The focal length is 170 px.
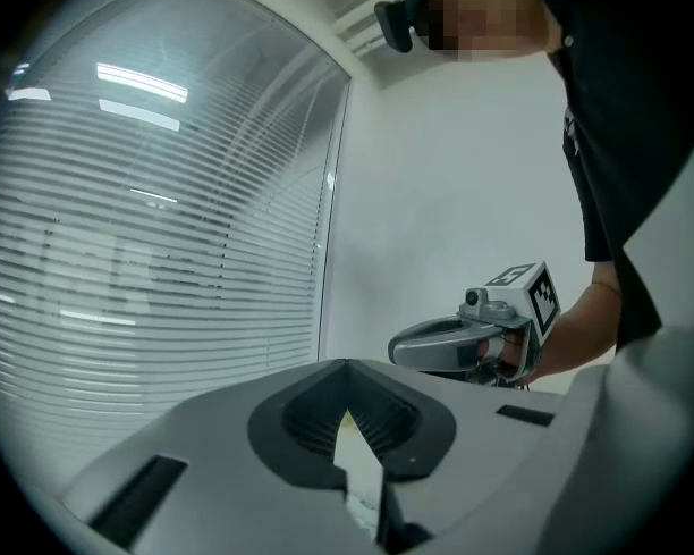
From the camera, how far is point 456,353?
0.103m

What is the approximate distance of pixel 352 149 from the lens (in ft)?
2.170

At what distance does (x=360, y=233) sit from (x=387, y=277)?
195 millimetres

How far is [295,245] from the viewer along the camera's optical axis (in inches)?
19.98

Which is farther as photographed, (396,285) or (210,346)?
(396,285)

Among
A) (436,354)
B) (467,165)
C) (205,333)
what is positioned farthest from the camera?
(467,165)

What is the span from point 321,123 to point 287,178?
1.137 feet

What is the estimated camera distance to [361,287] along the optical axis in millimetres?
582

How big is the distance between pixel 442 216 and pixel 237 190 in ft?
1.895

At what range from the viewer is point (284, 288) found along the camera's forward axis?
18.97 inches

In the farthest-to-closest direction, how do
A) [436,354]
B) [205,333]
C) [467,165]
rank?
[467,165] > [205,333] > [436,354]

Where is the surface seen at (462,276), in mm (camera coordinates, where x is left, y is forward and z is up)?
(-311, 409, 2)

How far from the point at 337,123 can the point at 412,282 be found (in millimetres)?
770

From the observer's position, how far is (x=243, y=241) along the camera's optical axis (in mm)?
393

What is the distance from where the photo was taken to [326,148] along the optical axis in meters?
0.583

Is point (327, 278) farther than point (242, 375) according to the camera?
Yes

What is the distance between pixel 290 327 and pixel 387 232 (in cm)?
43.7

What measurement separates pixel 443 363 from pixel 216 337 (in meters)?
0.454

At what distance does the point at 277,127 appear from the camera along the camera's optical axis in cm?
42.5

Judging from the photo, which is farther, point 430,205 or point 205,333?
point 430,205

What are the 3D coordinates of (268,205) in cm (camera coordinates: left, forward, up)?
(22.2, 43.6, 20.0)

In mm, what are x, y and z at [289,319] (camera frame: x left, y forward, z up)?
(172, 493, -126)

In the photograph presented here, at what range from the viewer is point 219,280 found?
0.353m
